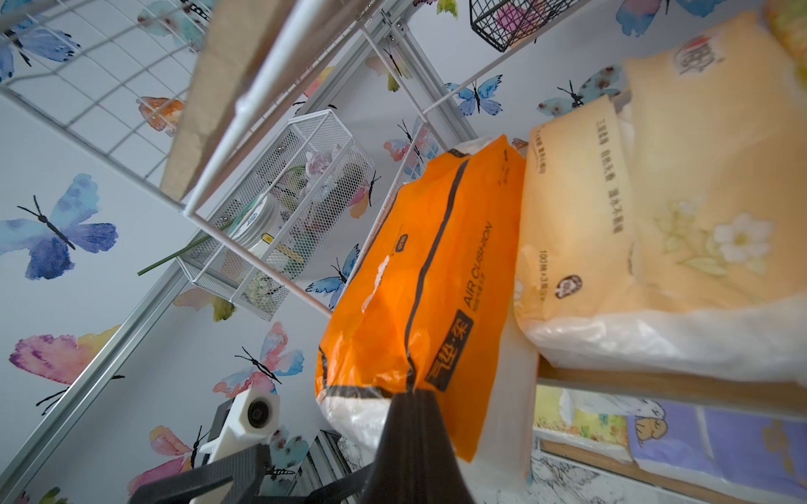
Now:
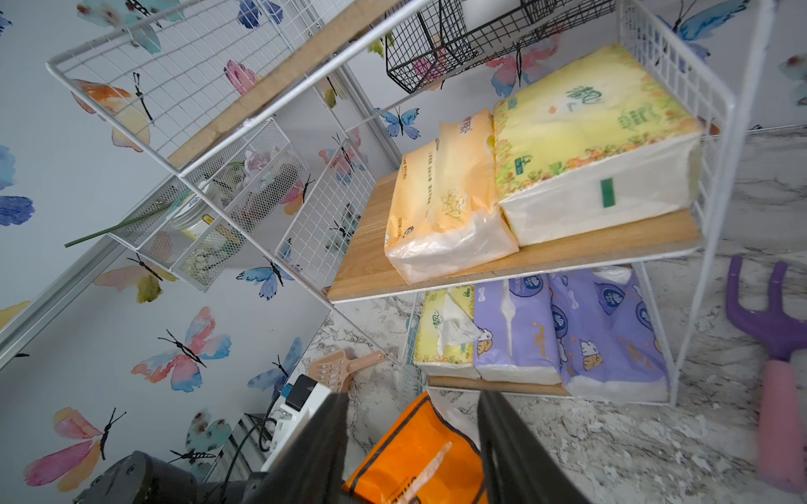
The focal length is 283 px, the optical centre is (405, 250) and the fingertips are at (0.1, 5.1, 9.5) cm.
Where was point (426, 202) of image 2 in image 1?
[611, 227]
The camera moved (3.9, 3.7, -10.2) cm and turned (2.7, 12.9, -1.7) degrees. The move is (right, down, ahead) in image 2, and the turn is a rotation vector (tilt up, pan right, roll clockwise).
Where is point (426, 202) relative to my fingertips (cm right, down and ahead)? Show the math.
Same point in image 1: (611, 227)
Lens distortion: small
Corrected for the turn = (611, 227) rotated by (-2.7, -12.9, 1.7) degrees = (526, 247)
Shift in x = 526 - 426 = 100 px
Pixels from centre = 526 - 405 = 121 px
Depth = (focal length * move right - pixels from centre * move ahead) / shift = (283 * 3.9 - 121 * (-10.2)) / 100 = (1103.7 - (-1234.2)) / 100 = 2337.9 / 100 = 23.4 cm
Right of the camera ≈ 1.8 cm
Down from the camera ≈ -3.7 cm
Offset = (right, down, depth) - fingertips = (1.8, -3.7, 23.4) - (0.1, 5.1, 9.5) = (1.7, -8.8, 13.9) cm
Between the fingers? no
